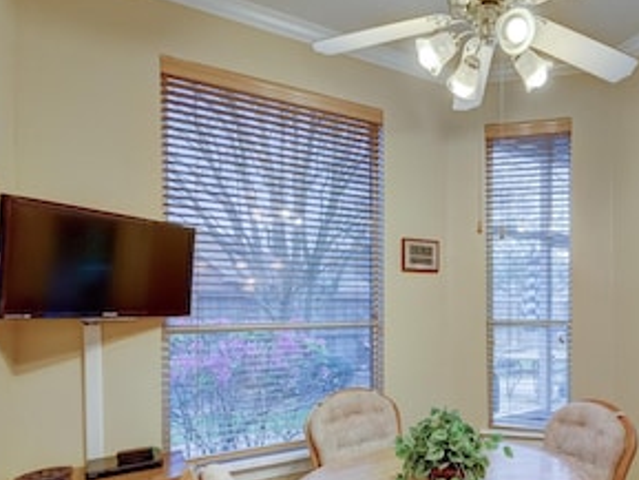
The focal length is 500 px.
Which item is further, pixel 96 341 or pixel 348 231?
pixel 348 231

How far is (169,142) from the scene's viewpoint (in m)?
2.97

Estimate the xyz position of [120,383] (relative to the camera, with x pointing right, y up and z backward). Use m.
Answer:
(-0.88, -0.71, -2.70)

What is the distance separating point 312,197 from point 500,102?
140 centimetres

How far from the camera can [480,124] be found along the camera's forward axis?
131 inches

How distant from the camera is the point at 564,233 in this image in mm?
3007

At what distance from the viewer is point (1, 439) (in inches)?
92.9

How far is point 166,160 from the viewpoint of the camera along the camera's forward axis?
2947mm

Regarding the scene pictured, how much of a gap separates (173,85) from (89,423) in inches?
66.7

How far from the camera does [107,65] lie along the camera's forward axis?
2.91 meters

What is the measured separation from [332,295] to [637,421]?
2.01 m

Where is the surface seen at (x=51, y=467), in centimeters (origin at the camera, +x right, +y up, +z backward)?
(-109, -101, -248)

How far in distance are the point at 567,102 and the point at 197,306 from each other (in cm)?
252

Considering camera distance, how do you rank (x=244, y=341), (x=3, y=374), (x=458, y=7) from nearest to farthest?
(x=458, y=7) < (x=3, y=374) < (x=244, y=341)

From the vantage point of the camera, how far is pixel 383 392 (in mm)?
3054

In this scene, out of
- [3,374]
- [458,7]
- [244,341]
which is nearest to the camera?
[458,7]

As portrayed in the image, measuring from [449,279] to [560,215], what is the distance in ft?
2.76

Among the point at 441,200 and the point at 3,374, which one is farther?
the point at 441,200

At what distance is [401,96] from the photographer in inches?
133

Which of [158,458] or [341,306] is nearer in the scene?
[158,458]

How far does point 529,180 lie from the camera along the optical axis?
3156 millimetres

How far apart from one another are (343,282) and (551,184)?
148 cm

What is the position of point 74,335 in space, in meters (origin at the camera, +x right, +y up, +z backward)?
(-1.03, -0.46, -2.65)
